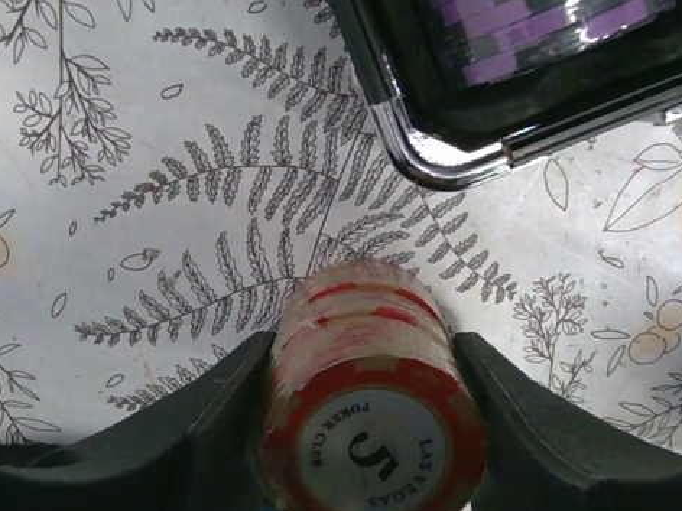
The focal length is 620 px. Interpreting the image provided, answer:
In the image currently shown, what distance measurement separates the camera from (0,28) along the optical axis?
0.442 feet

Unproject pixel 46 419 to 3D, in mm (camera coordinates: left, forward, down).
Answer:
(74, 160, 41)

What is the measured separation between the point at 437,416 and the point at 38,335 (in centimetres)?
10.2

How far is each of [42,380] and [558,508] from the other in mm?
133

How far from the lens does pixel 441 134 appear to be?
10.2cm

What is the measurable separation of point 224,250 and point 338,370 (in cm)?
5.6

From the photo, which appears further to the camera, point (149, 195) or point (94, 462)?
point (149, 195)

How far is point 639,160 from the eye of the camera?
0.458ft

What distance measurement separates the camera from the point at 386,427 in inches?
4.12

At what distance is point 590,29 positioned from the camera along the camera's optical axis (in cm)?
8.8

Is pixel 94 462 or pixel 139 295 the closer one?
pixel 94 462

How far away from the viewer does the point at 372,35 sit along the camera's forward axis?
99 mm

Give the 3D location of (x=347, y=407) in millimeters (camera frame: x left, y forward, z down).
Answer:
(-1, 104, 25)

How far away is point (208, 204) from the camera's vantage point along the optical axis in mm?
144

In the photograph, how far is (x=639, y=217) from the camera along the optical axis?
0.143 metres

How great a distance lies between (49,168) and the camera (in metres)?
0.143

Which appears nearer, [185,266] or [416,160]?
[416,160]

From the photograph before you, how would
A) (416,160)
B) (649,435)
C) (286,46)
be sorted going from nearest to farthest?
(416,160) → (286,46) → (649,435)

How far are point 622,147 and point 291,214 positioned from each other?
0.078 meters

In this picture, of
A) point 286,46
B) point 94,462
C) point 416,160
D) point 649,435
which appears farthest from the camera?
point 649,435

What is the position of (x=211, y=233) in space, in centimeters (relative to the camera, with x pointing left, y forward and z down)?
(3.0, 14.6, -0.5)

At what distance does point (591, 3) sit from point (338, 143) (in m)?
0.065

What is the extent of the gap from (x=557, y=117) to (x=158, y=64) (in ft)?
0.279
